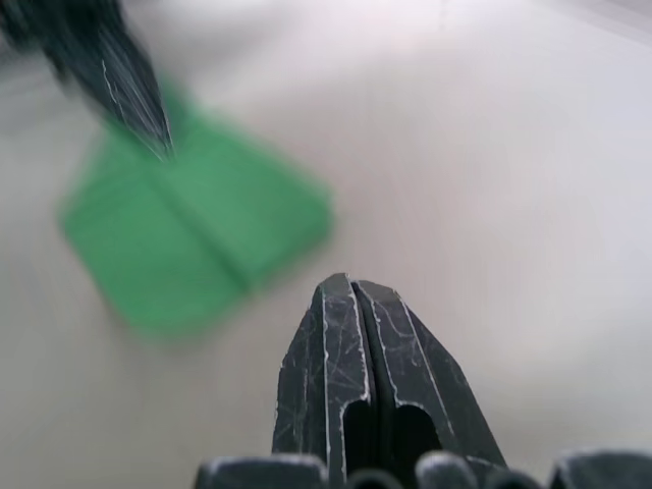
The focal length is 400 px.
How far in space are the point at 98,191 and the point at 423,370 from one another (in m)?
0.134

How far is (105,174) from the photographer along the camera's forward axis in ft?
0.489

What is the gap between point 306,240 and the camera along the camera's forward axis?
12.2cm

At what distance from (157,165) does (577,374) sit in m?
0.147

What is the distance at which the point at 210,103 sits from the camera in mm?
168

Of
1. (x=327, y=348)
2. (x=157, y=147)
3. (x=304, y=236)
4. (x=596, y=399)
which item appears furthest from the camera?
(x=157, y=147)

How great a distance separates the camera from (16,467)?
9.4cm

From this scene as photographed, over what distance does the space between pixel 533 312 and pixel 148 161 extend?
138 millimetres

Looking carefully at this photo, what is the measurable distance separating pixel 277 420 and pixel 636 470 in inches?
1.80

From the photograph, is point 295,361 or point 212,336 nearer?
point 295,361

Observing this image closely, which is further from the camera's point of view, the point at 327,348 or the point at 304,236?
the point at 304,236

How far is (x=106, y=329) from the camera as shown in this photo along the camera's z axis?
11.2 cm

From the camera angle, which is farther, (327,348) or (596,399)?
(596,399)

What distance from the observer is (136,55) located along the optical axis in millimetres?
151

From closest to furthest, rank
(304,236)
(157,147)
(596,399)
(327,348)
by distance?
(327,348) < (596,399) < (304,236) < (157,147)

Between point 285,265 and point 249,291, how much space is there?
13mm

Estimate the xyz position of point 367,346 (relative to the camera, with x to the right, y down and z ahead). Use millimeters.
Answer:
(7, 18, 68)

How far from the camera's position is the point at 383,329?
0.070m

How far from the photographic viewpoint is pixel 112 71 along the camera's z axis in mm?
148

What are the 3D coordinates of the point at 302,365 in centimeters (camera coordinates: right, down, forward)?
(-0.4, 2.1, 6.7)

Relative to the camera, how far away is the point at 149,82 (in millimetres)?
150

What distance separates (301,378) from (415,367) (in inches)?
0.73

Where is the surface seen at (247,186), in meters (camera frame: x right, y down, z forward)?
(-0.027, -0.019, 0.136)
